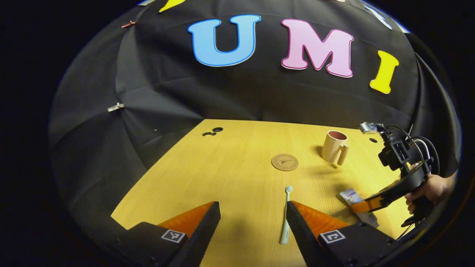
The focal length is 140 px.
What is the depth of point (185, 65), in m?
0.491
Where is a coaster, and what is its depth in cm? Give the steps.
Position in the image: (283, 161)
Edges: (271, 162), (298, 162)
Size in pixels = 298 - 271 = 27 px
Real size: about 8.5 cm
Distance = focal length * real size / size in pixels = 140 * 8.5 / 27 = 44.1 cm
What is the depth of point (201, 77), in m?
0.538
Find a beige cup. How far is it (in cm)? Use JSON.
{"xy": [335, 147], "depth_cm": 39.0}
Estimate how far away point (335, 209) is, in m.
0.247
